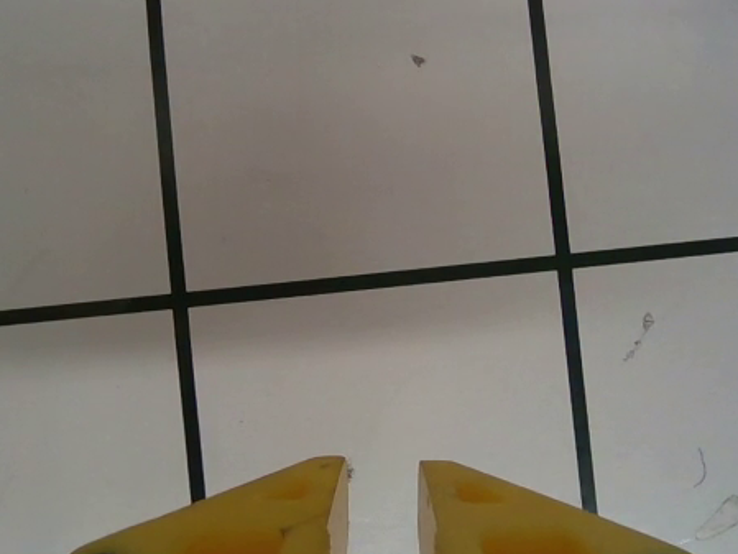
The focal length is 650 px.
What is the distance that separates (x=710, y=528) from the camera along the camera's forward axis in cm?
16.9

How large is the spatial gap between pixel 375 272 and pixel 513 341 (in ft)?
0.131

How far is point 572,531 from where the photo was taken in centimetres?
7.0

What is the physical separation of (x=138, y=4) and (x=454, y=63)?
0.275 feet

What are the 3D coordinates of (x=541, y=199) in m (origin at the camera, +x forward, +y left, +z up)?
(0.168, -0.045, 0.020)

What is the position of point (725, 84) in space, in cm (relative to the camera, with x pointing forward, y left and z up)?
(16.8, -9.4, 5.1)

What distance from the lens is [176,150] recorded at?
0.167m

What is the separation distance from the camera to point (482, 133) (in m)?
0.168

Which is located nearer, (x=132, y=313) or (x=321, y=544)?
(x=321, y=544)

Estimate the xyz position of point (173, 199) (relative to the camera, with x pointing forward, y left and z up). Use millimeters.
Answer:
(167, 50, 20)

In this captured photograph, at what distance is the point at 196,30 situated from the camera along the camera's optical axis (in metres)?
0.167

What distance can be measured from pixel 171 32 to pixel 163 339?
0.261 feet

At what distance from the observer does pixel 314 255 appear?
16.8cm

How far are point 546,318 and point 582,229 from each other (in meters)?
0.025

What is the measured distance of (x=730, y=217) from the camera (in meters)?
0.168

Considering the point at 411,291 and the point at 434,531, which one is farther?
the point at 411,291

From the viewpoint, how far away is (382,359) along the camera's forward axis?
0.168 meters

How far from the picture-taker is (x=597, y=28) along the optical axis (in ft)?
0.550

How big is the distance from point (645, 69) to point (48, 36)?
6.16 inches

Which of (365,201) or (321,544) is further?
(365,201)
